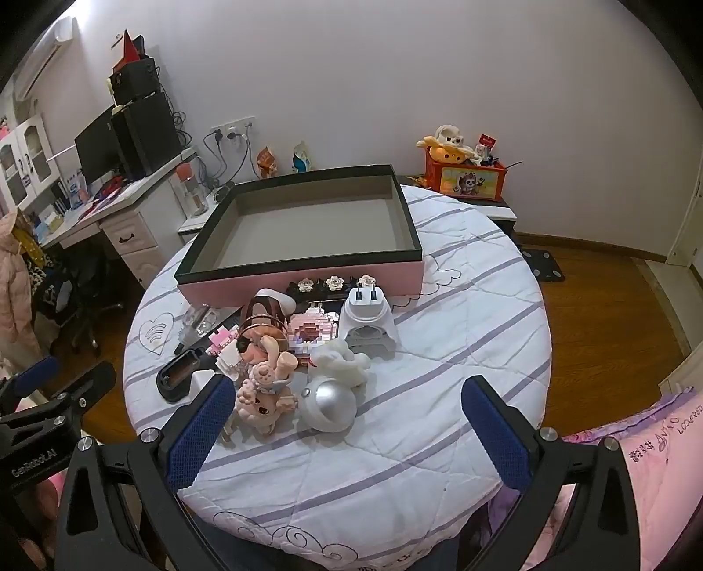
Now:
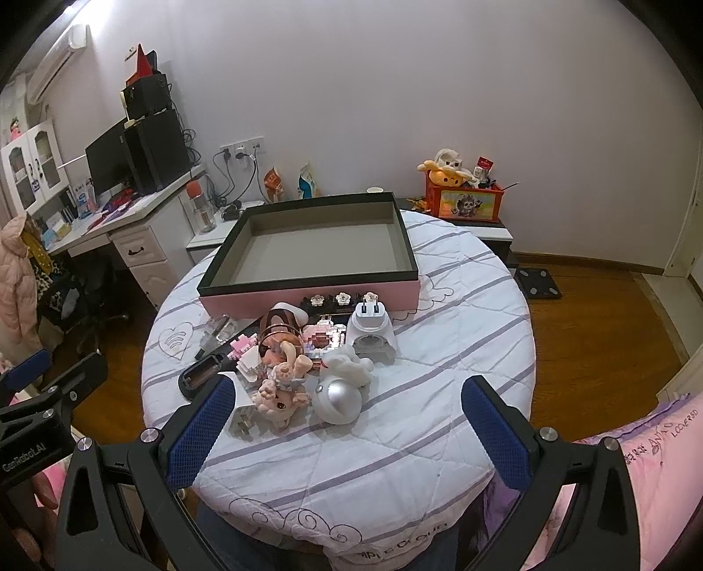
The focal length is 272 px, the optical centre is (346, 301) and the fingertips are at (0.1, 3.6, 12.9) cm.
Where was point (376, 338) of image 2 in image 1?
[373, 329]
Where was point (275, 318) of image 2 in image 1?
[257, 307]
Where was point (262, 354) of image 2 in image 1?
[242, 349]
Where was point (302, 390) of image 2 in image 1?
[286, 393]
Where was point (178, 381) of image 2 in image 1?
[156, 379]
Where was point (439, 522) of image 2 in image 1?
[443, 537]
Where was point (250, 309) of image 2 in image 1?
[233, 297]
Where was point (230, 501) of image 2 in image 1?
[213, 514]
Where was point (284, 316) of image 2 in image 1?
[267, 304]
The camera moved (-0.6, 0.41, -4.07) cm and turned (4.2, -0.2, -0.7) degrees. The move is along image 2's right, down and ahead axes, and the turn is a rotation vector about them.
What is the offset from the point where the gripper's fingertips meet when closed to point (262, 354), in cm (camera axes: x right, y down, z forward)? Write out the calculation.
Same point in image 1: (242, 349)
Lens distortion: too large to triangulate
Estimated depth ≈ 26.7 cm
Right of the camera ≈ -8.6 cm
Down from the camera ≈ 5.5 cm
Offset = (right, down, depth) − fingertips = (-8.6, 5.5, 26.7) − (0.1, 3.6, 12.9) = (-8.7, 1.9, 13.8) cm
Between the fingers? no
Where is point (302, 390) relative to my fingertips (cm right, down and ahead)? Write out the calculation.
Same point in image 1: (286, 393)
Lens distortion: small
With the camera's turn undone = (286, 393) rotated by (-4.2, 0.2, 0.7) degrees = (284, 415)
Parallax in y = 415 − 390 = 25 px
Pixels from centre = 415 − 301 = 114 px
Depth = (focal length × move down − pixels from centre × move ahead) / parallax = (272 × 0.41 − 114 × (-4.07)) / 25 = (111.52 − (-463.98)) / 25 = 575.5 / 25 = 23.0 cm
Right of the camera ≈ -3.9 cm
Down from the camera ≈ 8.0 cm
Offset = (right, down, depth) − fingertips = (-3.9, 8.0, 23.0) − (0.1, 3.6, 12.9) = (-4.0, 4.4, 10.1) cm
Between the fingers? no
